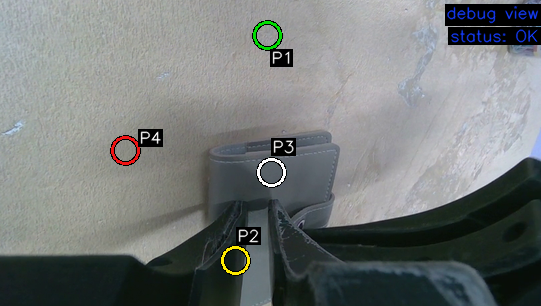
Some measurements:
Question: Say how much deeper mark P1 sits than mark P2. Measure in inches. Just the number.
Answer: 1.3

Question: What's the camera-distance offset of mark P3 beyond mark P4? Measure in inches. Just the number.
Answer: 1.0

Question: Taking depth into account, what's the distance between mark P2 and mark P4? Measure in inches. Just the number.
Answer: 2.6

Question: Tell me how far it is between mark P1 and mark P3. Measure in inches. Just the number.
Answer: 2.7

